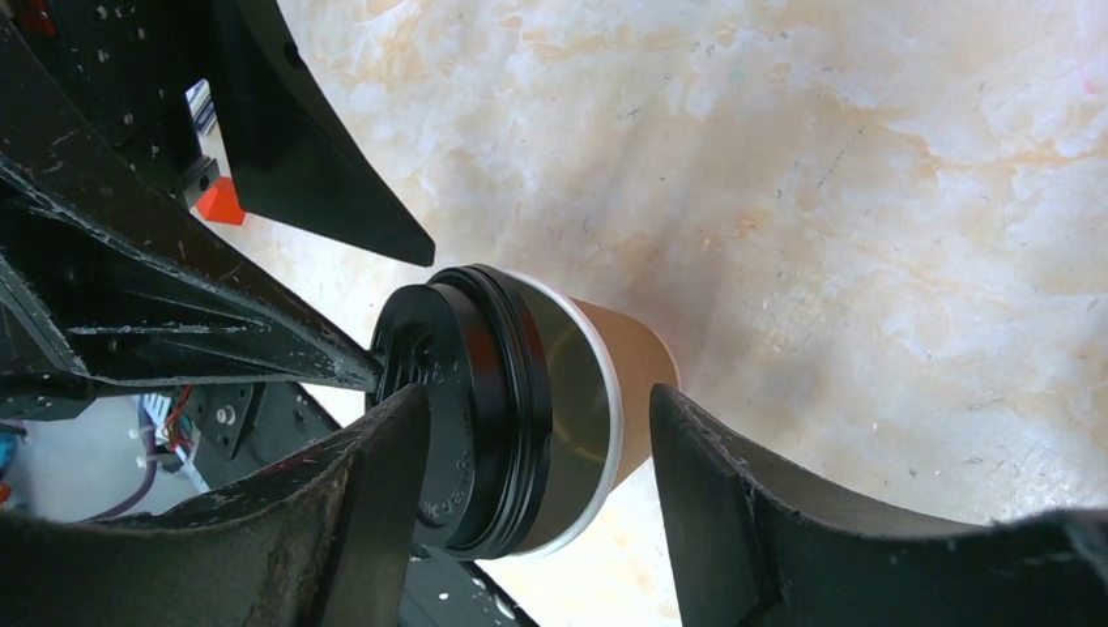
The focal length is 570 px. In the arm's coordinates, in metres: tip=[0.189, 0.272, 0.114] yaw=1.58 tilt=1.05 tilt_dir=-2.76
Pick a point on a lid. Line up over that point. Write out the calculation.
Lid: at (455, 333)
Spot straight below the gripper: (539, 395)
Offset right in the image ~ -0.020 m
Offset up in the image ~ 0.016 m
Image right, in the arm's axes = (cos(yaw), sin(yaw)) = (cos(1.58), sin(1.58)) = (-0.009, 1.000)
Image up, in the arm's axes = (-sin(yaw), cos(yaw)) = (-1.000, -0.009)
Move = offset right * image right + offset up * image up = -0.020 * (-0.009, 1.000) + 0.016 * (-1.000, -0.009) = (-0.016, -0.020) m
New position = tip + move = (0.189, 0.272) + (-0.016, -0.020) = (0.173, 0.252) m
Length of the move = sqrt((-0.016)**2 + (-0.020)**2) = 0.026 m
Lined up to begin with (within 0.02 m)? 0.026 >= 0.02, so no
